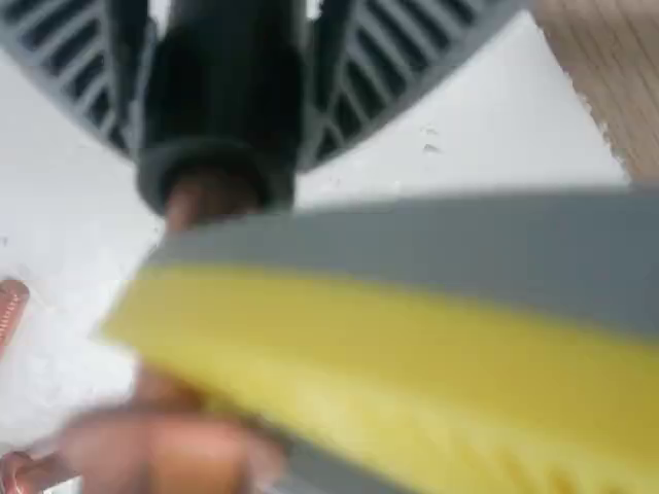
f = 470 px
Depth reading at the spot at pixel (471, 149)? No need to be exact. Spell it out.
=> thirty-two centimetres
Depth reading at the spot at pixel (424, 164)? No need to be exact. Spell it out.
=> thirty-two centimetres
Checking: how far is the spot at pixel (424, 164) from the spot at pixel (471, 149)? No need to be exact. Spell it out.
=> three centimetres
